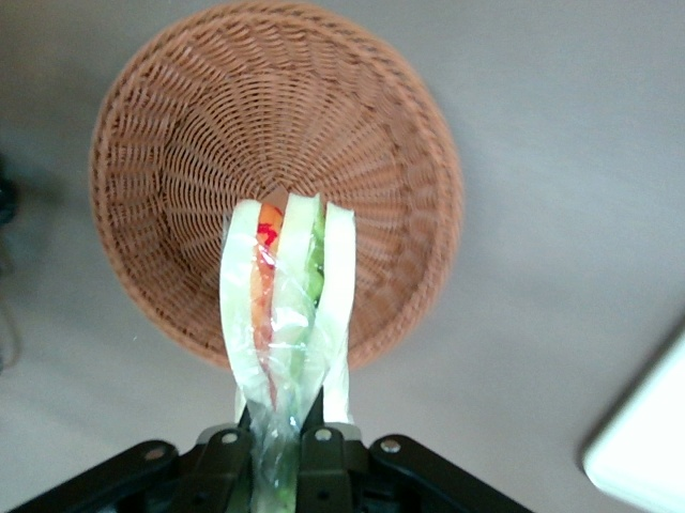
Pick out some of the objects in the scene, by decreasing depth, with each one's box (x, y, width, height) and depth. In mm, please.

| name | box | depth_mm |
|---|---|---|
| black object | [0, 161, 18, 66] | 387 |
| brown wicker basket | [91, 2, 371, 365] | 337 |

